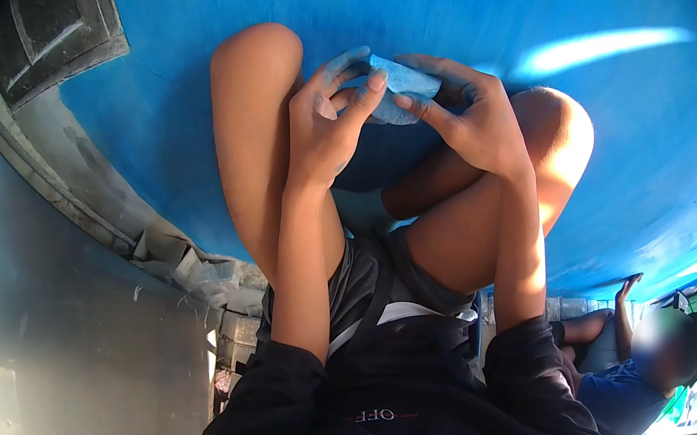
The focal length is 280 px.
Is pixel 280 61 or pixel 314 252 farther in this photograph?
pixel 314 252

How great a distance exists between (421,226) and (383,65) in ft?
0.843

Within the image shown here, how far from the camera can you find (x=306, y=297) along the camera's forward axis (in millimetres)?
302

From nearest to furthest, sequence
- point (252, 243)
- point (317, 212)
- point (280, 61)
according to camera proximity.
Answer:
point (280, 61)
point (317, 212)
point (252, 243)

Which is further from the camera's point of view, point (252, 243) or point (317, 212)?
point (252, 243)

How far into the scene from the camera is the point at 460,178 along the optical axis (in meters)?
0.362

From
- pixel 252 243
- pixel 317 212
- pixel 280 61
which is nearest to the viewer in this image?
pixel 280 61

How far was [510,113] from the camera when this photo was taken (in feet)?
0.644

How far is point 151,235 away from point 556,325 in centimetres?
182.7

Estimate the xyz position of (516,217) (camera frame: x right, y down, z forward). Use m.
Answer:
(0.167, -0.003, 0.238)

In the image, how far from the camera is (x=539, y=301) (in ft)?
0.897

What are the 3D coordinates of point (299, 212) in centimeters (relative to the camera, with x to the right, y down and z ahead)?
(-4.6, -0.5, 26.0)

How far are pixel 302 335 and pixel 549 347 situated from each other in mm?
312

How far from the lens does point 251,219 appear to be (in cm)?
29.5

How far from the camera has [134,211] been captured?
0.809m

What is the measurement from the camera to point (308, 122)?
230 mm

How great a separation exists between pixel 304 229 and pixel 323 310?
0.377 feet

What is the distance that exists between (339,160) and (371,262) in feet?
0.717

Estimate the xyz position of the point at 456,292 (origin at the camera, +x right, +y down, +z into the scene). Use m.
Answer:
(0.162, 0.110, 0.381)

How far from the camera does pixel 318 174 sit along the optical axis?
0.237 m

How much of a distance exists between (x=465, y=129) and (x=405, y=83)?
6.4 cm

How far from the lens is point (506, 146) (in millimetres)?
204

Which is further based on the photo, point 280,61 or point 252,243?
point 252,243
